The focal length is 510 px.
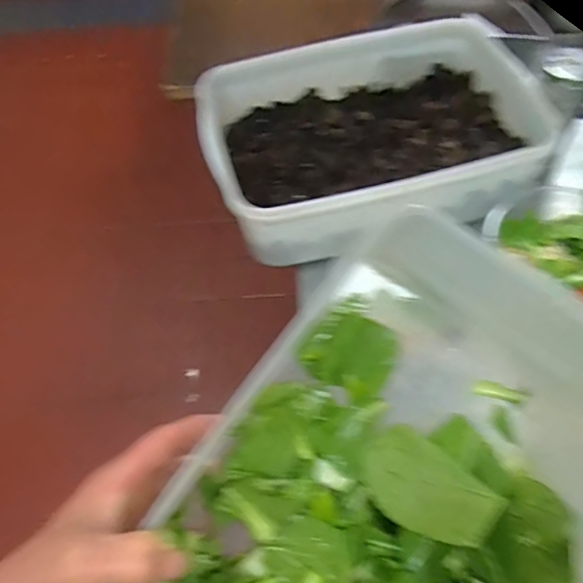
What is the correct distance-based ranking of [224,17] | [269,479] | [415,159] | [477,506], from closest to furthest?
[477,506], [269,479], [415,159], [224,17]

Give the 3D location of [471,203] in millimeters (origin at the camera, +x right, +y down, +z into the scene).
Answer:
(211, -103, 595)

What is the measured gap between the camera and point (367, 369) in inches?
14.49

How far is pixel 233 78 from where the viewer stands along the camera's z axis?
2.112ft

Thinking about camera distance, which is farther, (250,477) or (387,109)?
(387,109)

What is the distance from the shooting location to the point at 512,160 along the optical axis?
553 mm

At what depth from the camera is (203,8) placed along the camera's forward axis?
978 millimetres

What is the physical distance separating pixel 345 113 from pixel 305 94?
0.06m

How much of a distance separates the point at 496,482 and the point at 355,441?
0.316ft

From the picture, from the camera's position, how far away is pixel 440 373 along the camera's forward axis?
1.222ft

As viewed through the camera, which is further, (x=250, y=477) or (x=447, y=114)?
(x=447, y=114)

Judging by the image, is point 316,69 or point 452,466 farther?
point 316,69

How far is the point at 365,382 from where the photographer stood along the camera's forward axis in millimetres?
368

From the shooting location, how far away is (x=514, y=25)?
750 millimetres

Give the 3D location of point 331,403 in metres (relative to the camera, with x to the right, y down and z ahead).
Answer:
(0.028, 0.079, 0.361)

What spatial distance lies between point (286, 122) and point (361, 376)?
0.44m

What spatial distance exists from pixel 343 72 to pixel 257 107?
127mm

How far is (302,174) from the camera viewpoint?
2.197 ft

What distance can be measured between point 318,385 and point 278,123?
1.473 ft

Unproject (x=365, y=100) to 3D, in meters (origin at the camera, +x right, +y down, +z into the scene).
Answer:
(0.105, -0.268, 0.727)

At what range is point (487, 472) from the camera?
1.096 feet

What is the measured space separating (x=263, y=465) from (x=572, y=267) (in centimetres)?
39.9

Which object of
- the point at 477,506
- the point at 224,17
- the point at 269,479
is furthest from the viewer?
the point at 224,17
